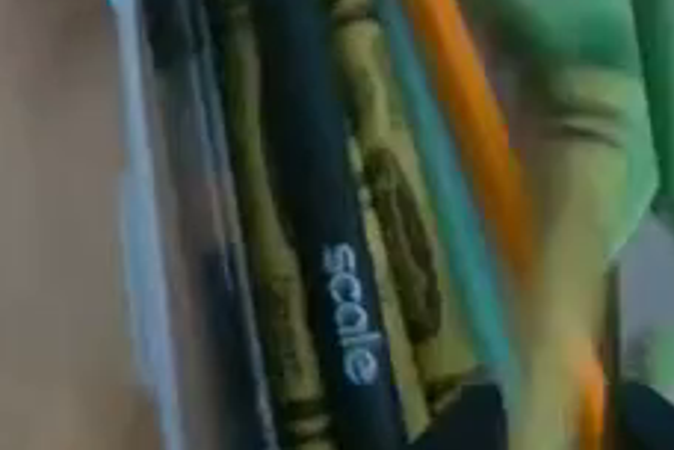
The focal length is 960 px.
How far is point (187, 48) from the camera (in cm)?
13.7
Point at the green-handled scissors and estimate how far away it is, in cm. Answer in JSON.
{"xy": [604, 16], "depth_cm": 15.6}
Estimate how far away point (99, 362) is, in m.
0.137
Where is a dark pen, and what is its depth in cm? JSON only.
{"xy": [308, 134], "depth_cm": 13.8}
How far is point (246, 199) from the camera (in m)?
0.137
